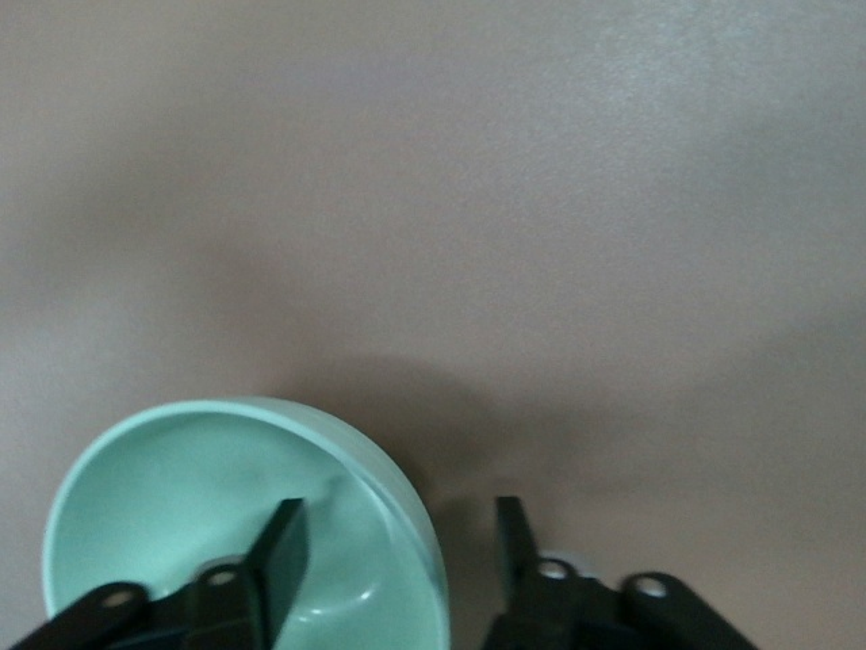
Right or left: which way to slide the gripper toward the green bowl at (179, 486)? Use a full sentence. Relative to the end effector, the green bowl at (179, 486) falls on the left.
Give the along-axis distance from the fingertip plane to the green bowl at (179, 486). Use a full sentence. The approach depth from the fingertips to the green bowl at (179, 486) is about 0.010 m.
